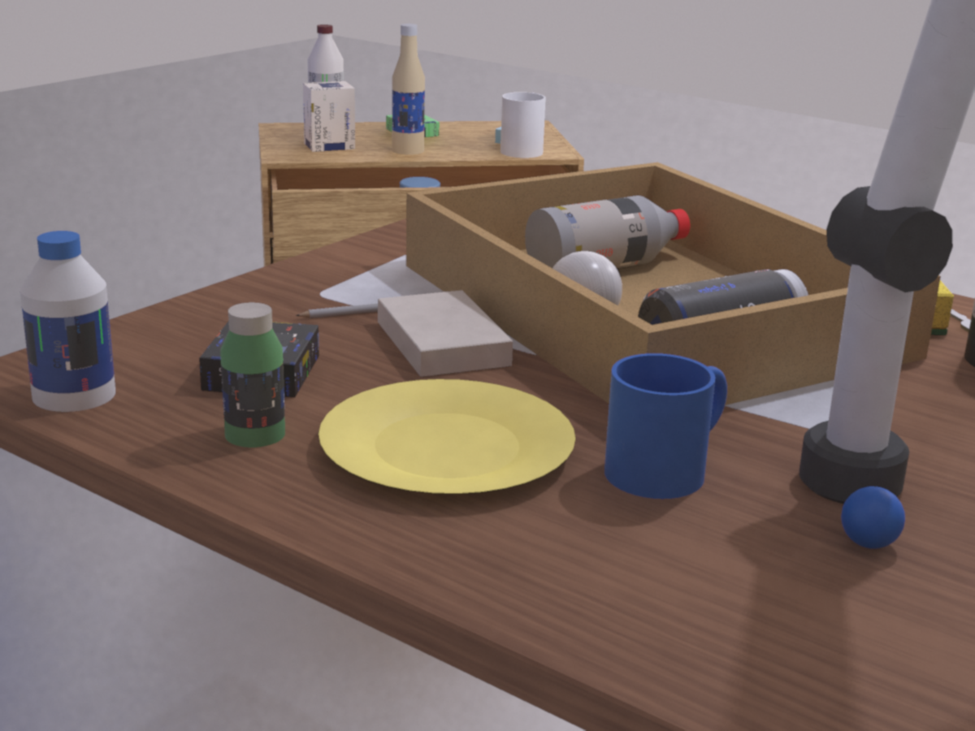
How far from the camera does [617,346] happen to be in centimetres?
101.9

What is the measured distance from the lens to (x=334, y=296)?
1241 mm

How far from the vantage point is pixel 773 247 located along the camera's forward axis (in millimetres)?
1279

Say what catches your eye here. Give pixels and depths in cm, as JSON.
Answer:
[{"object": "bottle", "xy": [604, 231], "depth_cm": 127.8}]

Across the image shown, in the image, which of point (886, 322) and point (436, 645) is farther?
point (886, 322)

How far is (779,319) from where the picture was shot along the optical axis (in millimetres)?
1042

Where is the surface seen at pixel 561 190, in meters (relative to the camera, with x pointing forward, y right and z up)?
(1.373, 0.076, 0.180)

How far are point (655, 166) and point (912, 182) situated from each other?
0.60 meters

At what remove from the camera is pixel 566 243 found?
1.26m

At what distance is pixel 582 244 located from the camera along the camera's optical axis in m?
1.27

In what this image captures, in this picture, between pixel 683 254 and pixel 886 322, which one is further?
pixel 683 254

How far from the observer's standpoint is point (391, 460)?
36.82 inches

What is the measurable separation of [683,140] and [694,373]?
4603 millimetres

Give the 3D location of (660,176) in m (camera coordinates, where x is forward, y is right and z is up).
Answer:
(1.416, 0.184, 0.200)

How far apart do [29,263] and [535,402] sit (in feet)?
10.21

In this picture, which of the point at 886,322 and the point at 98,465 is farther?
the point at 98,465

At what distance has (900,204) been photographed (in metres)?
0.84

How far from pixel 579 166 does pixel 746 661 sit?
6.010ft
